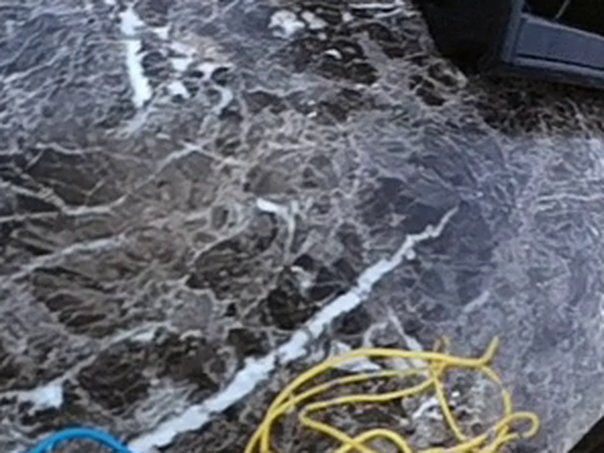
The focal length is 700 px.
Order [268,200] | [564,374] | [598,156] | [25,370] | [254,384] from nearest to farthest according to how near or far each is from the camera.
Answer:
[25,370] < [254,384] < [268,200] < [564,374] < [598,156]

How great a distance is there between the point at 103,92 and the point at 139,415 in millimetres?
99

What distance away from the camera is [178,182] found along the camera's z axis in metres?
0.211

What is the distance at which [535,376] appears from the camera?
0.266 meters

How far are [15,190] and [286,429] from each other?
0.339ft

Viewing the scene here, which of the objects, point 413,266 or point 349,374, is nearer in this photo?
point 349,374

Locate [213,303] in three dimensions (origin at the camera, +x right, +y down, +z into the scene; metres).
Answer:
(-0.026, 0.022, 0.202)

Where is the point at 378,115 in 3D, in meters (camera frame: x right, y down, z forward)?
(0.030, -0.043, 0.273)

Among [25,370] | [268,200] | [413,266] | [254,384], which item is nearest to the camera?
[25,370]

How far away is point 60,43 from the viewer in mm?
207

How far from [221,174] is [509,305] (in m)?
0.130

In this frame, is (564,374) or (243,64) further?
(564,374)

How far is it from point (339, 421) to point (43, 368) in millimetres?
91

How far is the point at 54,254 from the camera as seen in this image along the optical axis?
181 millimetres

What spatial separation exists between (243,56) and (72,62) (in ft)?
0.213

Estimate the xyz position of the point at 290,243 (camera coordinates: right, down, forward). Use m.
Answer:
(-0.004, 0.006, 0.226)

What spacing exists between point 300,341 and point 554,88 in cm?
23.0

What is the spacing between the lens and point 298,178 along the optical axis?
23.8cm

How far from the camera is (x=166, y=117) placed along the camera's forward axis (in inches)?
8.58

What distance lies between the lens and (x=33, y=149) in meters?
0.189

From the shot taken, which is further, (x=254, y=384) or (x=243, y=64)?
(x=243, y=64)

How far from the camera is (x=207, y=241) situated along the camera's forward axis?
20.9 cm

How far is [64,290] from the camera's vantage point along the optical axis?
7.04 inches
